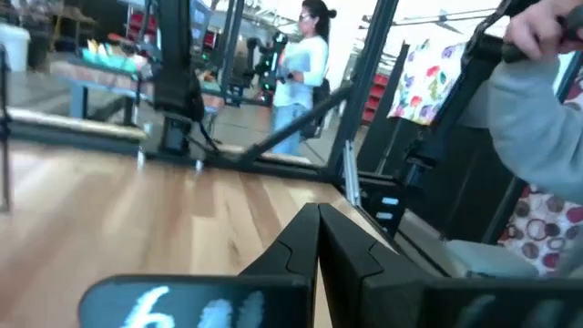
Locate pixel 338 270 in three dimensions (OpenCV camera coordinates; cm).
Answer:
(1.2, 2.7, 7.6)

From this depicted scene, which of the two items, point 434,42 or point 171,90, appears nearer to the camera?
point 171,90

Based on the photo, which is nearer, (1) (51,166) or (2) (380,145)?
(1) (51,166)

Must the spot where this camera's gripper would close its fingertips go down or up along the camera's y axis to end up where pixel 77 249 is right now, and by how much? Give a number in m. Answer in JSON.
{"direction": "down", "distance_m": 0.068}

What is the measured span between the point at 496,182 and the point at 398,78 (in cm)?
183.6

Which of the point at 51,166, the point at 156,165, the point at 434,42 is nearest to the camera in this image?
the point at 51,166

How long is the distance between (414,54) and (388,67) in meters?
0.443

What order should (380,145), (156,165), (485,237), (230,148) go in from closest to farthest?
(156,165) < (230,148) < (485,237) < (380,145)

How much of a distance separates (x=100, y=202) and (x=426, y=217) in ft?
9.708

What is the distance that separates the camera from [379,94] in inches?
148.63

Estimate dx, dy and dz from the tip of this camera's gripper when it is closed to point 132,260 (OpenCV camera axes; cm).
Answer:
(-18.3, 8.1, 20.4)

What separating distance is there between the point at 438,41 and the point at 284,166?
309.8 cm

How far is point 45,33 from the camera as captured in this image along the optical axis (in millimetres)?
4436

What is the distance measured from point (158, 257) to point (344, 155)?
1.509 ft

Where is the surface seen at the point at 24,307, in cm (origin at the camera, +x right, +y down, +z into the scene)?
(-21.7, 11.3, 23.5)

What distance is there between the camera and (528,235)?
1781 mm

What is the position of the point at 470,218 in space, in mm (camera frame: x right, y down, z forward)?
(1420, 412, 2350)

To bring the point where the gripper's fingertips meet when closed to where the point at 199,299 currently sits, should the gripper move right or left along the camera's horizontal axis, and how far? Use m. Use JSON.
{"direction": "left", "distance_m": 0.021}

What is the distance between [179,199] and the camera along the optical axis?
1.506 feet

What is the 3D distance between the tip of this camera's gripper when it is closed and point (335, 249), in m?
0.032

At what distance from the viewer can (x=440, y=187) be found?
275.7cm

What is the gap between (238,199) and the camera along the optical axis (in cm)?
51.3

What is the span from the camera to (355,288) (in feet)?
0.210

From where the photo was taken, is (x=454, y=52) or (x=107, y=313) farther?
(x=454, y=52)

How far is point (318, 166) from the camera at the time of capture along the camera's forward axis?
745 mm

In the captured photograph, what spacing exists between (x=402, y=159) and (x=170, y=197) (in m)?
0.623

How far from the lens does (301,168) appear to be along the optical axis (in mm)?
710
